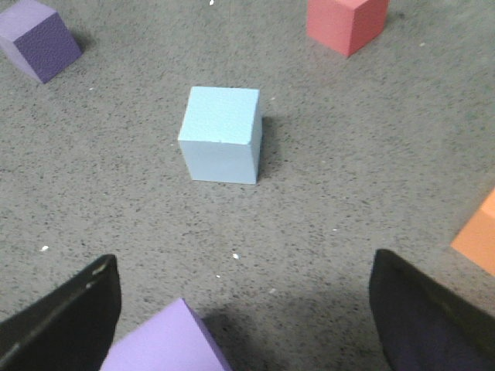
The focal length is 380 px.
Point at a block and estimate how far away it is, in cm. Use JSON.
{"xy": [220, 131], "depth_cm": 30.2}
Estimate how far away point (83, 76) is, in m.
0.443
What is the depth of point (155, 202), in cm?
34.4
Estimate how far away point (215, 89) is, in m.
0.328
